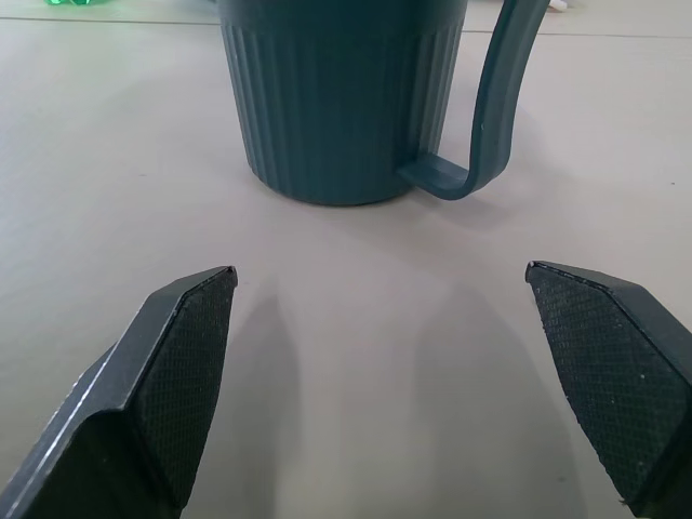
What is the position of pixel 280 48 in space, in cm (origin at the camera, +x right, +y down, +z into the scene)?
(-1.7, -5.9, 11.9)

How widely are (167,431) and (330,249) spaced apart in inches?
3.55

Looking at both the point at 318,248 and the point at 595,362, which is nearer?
the point at 595,362

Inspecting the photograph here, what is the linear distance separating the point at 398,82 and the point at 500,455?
0.103 meters

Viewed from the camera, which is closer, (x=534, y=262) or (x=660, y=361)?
(x=660, y=361)

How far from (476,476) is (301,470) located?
0.038 meters

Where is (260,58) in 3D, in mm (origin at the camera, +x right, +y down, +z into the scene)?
(-24, -59, 126)

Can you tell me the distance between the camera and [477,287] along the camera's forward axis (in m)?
0.129

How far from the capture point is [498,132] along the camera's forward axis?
125mm

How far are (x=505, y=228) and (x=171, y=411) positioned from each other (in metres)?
0.123

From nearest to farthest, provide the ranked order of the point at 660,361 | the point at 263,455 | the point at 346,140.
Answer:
the point at 660,361, the point at 263,455, the point at 346,140

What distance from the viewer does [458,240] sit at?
0.476ft

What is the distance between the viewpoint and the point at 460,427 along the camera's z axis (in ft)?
0.321

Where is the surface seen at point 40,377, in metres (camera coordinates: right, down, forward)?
(-0.077, 0.030, 0.108)

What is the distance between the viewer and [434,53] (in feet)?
0.413

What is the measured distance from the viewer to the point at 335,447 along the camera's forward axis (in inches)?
3.89

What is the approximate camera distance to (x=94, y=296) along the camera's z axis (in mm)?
128

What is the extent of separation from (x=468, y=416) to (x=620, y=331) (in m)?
0.042

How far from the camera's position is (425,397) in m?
0.104

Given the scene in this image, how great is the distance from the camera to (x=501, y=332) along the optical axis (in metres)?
0.115

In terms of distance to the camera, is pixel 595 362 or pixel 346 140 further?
pixel 346 140

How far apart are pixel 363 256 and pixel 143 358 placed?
9.0 cm

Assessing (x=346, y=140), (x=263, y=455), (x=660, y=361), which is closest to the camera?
(x=660, y=361)
